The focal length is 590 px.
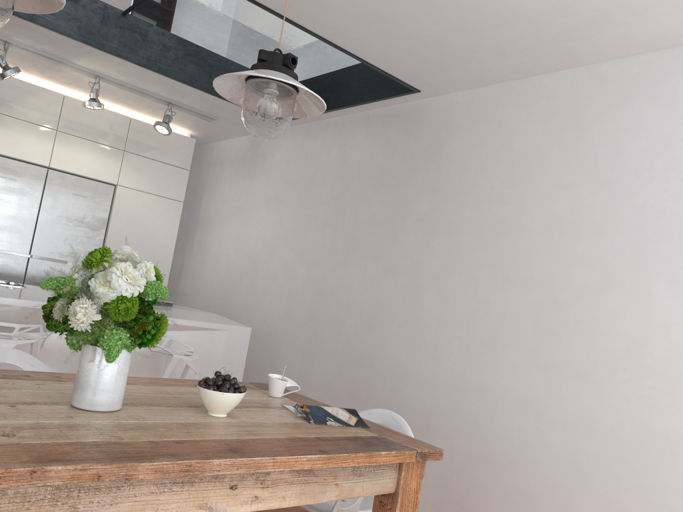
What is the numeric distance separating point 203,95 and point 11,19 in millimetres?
1321

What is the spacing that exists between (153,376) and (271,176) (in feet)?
6.87

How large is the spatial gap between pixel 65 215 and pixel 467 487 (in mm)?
3827

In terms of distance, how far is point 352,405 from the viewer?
12.4 ft

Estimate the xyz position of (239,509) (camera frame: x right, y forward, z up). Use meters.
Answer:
(-0.24, 1.42, -0.61)

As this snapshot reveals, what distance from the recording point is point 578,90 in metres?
2.97

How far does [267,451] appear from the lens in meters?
1.45

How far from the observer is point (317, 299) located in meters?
4.23

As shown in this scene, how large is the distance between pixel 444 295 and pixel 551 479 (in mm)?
1102

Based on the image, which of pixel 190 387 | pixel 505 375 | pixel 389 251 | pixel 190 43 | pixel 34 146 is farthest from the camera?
pixel 34 146

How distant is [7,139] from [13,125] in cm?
12

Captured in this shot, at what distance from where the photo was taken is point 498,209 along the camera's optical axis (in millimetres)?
3203

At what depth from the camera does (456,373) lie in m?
3.21

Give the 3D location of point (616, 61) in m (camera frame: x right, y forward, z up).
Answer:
(1.32, 2.85, 0.94)

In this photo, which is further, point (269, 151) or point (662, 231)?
point (269, 151)

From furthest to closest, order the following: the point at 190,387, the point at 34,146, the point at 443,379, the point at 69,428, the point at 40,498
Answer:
the point at 34,146, the point at 443,379, the point at 190,387, the point at 69,428, the point at 40,498

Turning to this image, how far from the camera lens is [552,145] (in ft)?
9.93

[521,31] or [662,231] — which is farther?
[521,31]

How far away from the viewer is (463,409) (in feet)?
10.3

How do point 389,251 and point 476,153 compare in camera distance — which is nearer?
point 476,153

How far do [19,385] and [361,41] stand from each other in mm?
2310

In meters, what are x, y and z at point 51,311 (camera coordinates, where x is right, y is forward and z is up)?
(-0.79, 1.60, -0.15)

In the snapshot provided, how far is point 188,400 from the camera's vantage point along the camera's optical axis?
190cm
